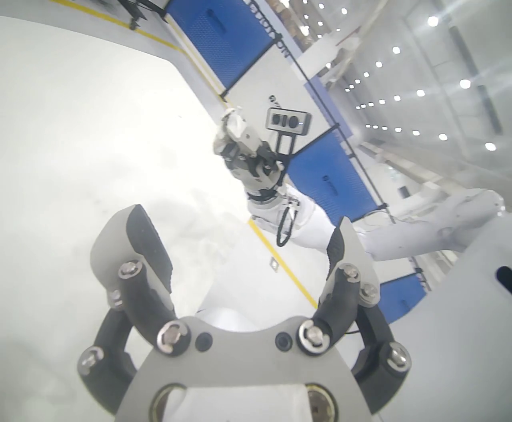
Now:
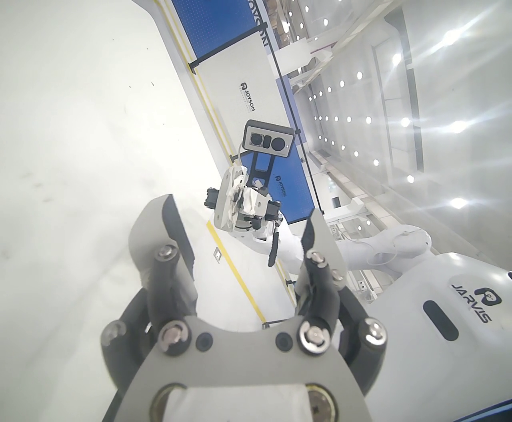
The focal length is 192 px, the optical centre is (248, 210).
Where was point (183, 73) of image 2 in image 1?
[215, 104]
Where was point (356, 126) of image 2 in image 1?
[408, 103]
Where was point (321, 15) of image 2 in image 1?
[338, 6]
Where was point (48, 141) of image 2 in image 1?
[102, 171]
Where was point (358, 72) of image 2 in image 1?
[394, 48]
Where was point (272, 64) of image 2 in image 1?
[297, 72]
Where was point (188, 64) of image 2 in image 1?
[219, 96]
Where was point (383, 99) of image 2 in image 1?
[430, 67]
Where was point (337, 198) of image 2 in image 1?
[403, 187]
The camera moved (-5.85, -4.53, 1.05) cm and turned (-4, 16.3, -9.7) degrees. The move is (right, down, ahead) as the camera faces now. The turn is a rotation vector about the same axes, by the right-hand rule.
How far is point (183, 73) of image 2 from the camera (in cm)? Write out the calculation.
Match in image 1: (215, 104)
Lens distortion: small
With the camera's turn undone = (215, 104) rotated by (4, -16.3, 9.7) degrees = (174, 66)
Disparity in x = 174 − 183 = -9 px, too small to triangulate
Depth ≈ 251.6 cm
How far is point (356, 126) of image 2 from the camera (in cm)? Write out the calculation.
Match in image 1: (408, 103)
Lens distortion: too large to triangulate
Depth ≈ 611.0 cm
